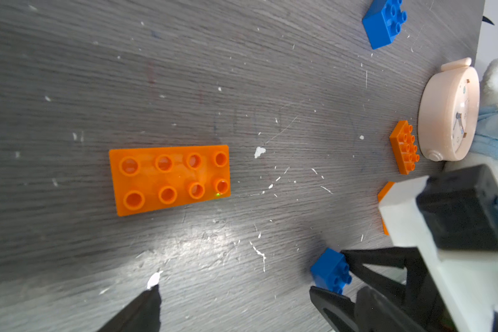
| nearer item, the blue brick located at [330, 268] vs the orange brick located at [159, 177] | The orange brick |
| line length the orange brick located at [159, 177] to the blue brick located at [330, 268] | 7 inches |
